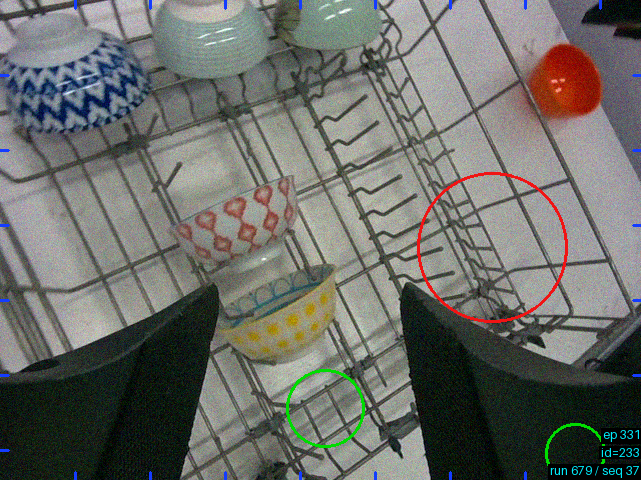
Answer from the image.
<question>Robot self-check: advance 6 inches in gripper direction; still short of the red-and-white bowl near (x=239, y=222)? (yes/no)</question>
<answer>no</answer>
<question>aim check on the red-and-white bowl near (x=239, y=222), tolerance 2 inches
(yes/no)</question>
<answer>no</answer>
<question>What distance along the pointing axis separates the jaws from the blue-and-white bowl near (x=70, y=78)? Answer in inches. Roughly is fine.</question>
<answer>The blue-and-white bowl near (x=70, y=78) is 8 inches ahead.</answer>
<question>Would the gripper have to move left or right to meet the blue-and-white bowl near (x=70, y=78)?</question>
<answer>Left for the blue-and-white bowl near (x=70, y=78).</answer>
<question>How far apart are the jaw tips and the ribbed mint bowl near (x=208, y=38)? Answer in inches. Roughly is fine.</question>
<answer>12 inches from the fingertips.</answer>
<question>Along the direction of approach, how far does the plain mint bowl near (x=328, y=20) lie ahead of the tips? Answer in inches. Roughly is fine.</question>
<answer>13 inches or so.</answer>
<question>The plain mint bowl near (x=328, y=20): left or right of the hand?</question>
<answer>Right, I think.</answer>
